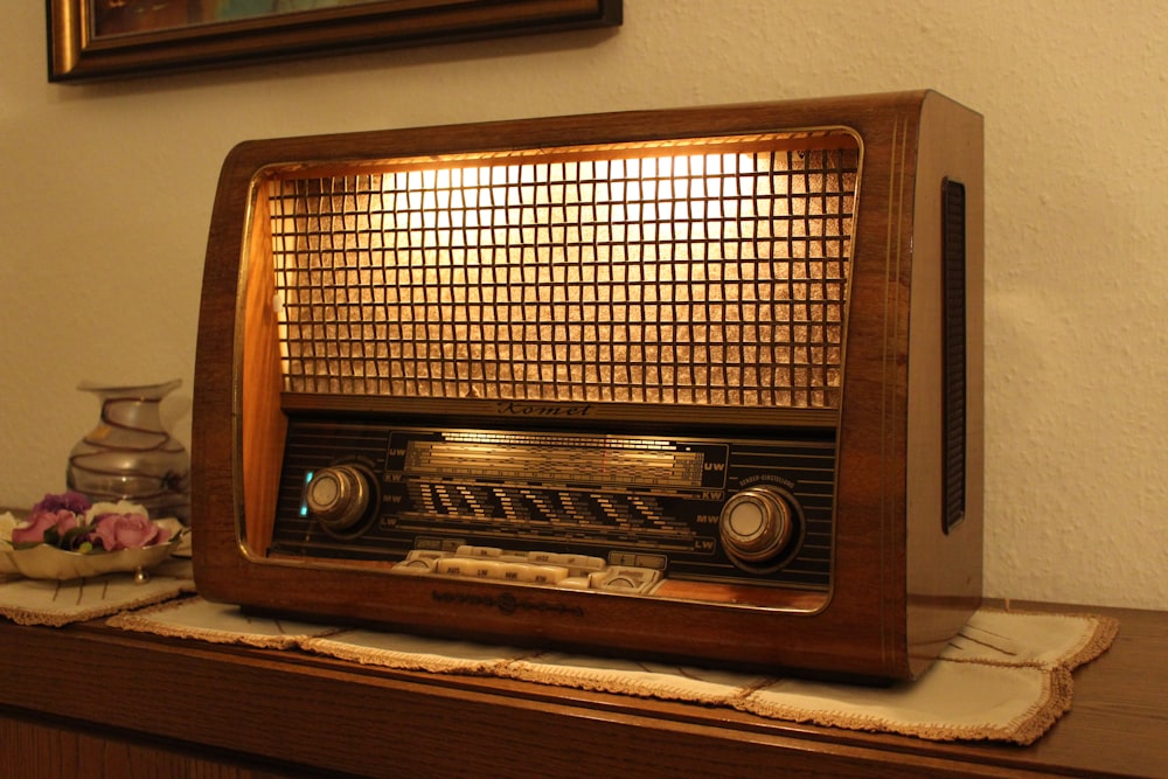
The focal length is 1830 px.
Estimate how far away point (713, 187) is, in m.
1.251
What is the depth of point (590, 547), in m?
1.281
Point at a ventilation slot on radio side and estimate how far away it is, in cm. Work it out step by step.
Position in the image: (952, 350)
Endpoints: (952, 182), (952, 526)
Size in pixels = 526 - 182 = 344 px
True size ~ 24.2 cm
Distance from the camera = focal length * true size / size in pixels = 1830 * 24.2 / 344 = 128.7 cm
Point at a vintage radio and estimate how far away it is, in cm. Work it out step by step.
Position in the image: (606, 383)
Endpoints: (197, 383), (980, 383)
Size in pixels = 980 - 197 = 783 px
True size ~ 54.8 cm
Distance from the camera = focal length * true size / size in pixels = 1830 * 54.8 / 783 = 128.1 cm
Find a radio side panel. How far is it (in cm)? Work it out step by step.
Position in the image: (947, 380)
Endpoints: (919, 669), (947, 99)
Size in pixels = sqrt((947 - 919)**2 + (669 - 99)**2) = 571 px
True size ~ 38.8 cm
Distance from the camera = focal length * true size / size in pixels = 1830 * 38.8 / 571 = 124.4 cm
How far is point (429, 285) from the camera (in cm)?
133.9
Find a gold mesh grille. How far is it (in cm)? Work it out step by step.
Position in the image: (575, 276)
Endpoints: (276, 285), (846, 262)
Size in pixels = sqrt((846 - 276)**2 + (285 - 262)**2) = 570 px
True size ~ 40.3 cm
Distance from the camera = focal length * true size / size in pixels = 1830 * 40.3 / 570 = 129.4 cm
